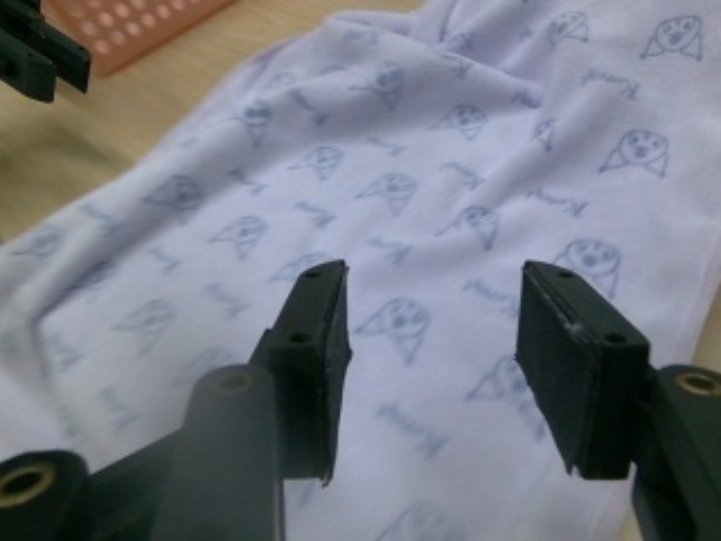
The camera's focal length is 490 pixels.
Measured from the camera, the spot at <539, 379> is 92 mm away.
The distance between the lens and the spot at <314, 201> is 270 mm.
The distance of the spot at <598, 269> from the spot at <303, 170> is about 172 mm.
The spot at <314, 201> and the spot at <710, 393> are 225 mm apart.
Depth-wise, the spot at <366, 314> exceeds the spot at <665, 413> by 152 mm.
Relative to the camera, the spot at <598, 269> sits at a depth of 196 mm.
